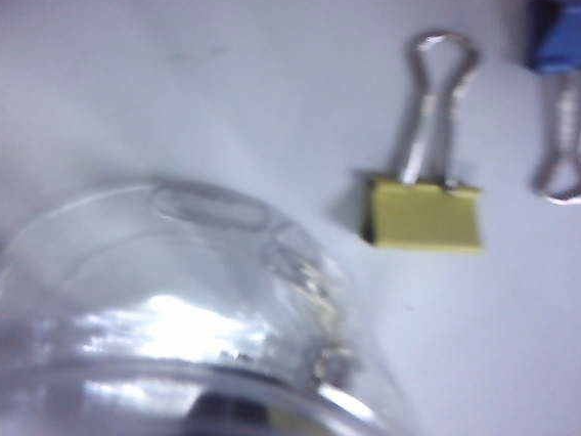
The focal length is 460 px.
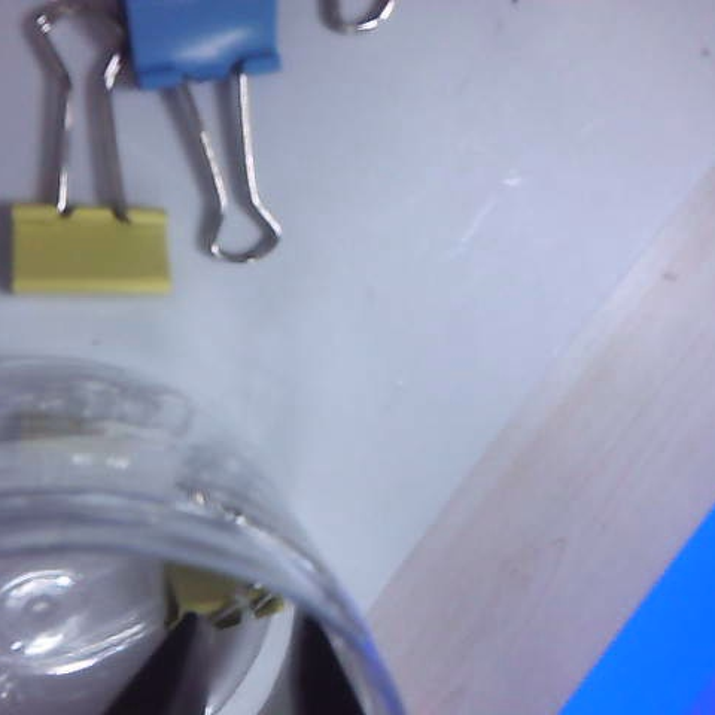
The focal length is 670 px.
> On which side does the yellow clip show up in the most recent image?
left
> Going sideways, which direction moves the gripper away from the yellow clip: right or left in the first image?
left
